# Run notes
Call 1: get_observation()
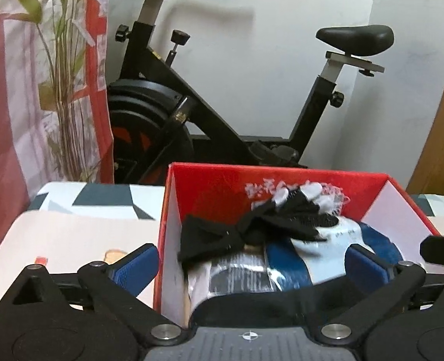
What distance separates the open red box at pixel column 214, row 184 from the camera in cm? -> Somewhere near 35.0 cm.
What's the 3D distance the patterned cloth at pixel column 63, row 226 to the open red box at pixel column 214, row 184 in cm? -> Around 25.3 cm.
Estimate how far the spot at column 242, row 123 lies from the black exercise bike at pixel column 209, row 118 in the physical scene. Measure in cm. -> 31.5 cm or so.
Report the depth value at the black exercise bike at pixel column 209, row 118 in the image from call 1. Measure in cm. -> Depth: 89.0 cm.
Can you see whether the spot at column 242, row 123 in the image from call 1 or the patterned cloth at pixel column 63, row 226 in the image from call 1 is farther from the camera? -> The spot at column 242, row 123 in the image from call 1, it's more distant.
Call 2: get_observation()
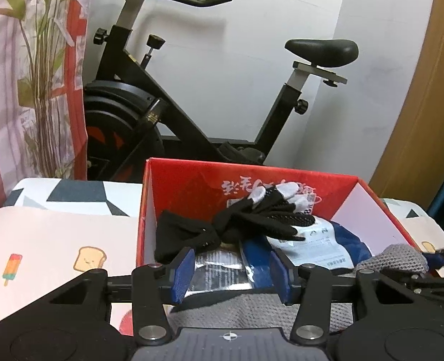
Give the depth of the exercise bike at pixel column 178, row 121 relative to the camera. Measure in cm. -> Close to 85.4 cm.
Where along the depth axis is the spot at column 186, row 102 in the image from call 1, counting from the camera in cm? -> It's 85.0 cm away.
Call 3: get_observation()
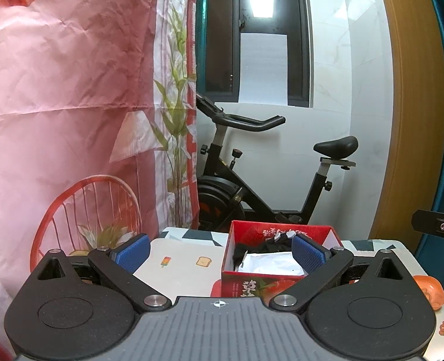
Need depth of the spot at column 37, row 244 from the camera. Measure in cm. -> About 25.5 cm.
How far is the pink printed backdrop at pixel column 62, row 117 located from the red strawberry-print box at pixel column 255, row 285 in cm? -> Approximately 49.7 cm.
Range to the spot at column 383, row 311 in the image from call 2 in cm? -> About 6.0 cm from the camera.
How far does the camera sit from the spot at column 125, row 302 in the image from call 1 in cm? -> Estimated at 7.5 cm.
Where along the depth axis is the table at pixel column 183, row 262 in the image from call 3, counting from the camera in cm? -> Looks like 63.1 cm.
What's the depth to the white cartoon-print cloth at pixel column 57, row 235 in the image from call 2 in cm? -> I'd say 32.8 cm.
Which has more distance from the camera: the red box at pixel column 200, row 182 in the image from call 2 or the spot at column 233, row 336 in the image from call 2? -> I think the red box at pixel column 200, row 182 in the image from call 2.
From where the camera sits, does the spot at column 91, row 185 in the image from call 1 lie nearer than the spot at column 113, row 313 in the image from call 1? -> No
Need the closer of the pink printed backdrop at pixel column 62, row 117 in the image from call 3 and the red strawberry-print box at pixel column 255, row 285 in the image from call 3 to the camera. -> It's the pink printed backdrop.
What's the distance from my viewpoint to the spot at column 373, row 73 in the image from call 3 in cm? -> It's about 82.8 cm away.
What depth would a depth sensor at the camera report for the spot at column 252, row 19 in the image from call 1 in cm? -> It's about 96.2 cm away.
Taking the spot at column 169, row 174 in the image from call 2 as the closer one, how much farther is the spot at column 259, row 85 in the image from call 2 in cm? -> Around 77.5 cm deeper.
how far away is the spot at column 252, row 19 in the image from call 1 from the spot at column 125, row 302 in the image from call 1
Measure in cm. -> I'd say 110.0 cm.
